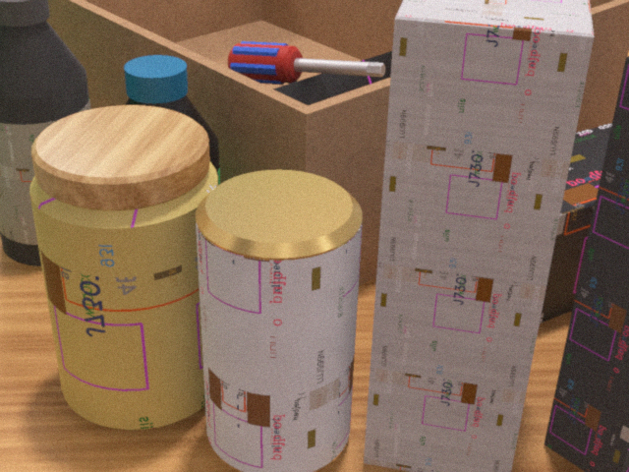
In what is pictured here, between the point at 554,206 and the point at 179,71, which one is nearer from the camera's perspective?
the point at 554,206

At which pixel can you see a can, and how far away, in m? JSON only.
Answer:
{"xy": [278, 319], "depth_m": 0.347}

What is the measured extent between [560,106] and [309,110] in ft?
0.535

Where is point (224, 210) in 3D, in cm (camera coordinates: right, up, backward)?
(-3.5, 1.0, -35.3)

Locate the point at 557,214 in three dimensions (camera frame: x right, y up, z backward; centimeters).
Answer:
(8.6, 0.7, -32.3)

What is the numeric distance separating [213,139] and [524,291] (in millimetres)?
189

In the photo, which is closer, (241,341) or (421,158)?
(421,158)

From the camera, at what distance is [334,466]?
0.405 meters

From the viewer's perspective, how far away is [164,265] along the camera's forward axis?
14.68 inches

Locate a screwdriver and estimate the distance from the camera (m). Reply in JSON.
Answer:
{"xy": [290, 64], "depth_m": 0.631}

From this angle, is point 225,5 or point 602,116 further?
point 225,5

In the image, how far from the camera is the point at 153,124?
39.3cm

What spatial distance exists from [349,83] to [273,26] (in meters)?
0.270

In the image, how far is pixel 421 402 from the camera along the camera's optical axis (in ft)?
1.249

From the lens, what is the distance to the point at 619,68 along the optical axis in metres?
0.631

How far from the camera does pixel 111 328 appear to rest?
383mm

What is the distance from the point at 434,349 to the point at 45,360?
210 mm

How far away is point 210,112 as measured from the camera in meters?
0.499

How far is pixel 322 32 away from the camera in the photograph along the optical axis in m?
0.850
